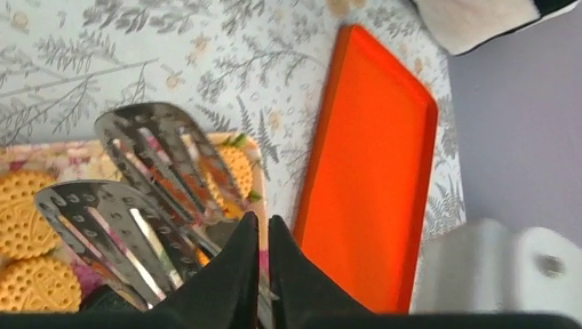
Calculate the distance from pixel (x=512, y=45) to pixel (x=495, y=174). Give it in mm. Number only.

192

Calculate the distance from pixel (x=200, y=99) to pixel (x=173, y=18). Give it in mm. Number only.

63

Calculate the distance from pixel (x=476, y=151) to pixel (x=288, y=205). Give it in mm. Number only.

433

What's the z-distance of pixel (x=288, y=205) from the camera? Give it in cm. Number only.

44.4

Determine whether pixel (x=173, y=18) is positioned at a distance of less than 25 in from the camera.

Yes.

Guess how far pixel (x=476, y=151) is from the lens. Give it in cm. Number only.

76.4

